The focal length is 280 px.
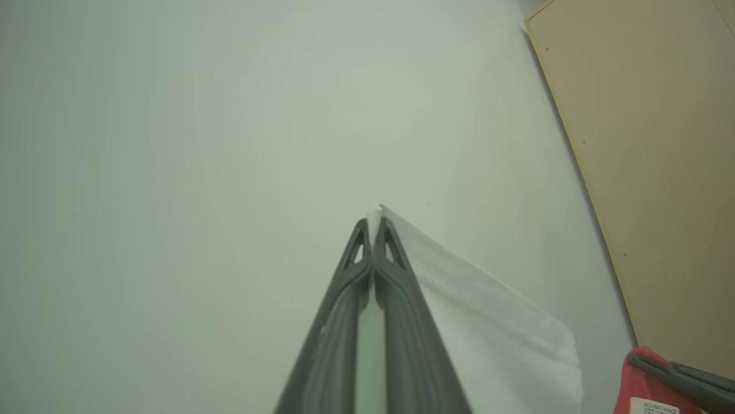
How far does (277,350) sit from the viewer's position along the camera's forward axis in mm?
354

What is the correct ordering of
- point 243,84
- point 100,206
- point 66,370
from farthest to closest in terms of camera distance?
point 243,84
point 100,206
point 66,370

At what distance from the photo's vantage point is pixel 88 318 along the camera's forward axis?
271 mm

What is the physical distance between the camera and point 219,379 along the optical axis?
0.31 meters

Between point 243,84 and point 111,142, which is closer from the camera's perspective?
point 111,142

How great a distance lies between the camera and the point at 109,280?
289 millimetres

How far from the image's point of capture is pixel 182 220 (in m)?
0.34

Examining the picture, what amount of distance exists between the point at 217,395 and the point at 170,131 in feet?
1.10

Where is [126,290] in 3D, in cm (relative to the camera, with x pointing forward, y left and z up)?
(29.2, 26.3, -7.9)

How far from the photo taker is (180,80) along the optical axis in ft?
1.28

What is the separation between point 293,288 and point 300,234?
0.253 ft

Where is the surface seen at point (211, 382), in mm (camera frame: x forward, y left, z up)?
(307, 177, -187)

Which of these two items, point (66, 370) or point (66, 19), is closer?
point (66, 370)

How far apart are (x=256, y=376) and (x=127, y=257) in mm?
204

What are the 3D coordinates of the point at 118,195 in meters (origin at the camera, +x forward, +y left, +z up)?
(0.319, 0.295, 0.026)

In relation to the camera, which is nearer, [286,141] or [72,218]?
[72,218]

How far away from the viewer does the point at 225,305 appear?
1.095 feet

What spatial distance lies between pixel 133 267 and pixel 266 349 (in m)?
0.18

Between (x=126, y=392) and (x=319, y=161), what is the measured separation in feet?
1.22

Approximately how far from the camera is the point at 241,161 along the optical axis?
0.39m

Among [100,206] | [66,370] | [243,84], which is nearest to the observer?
[66,370]

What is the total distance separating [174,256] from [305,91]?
0.34 m

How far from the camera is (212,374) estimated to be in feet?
1.02
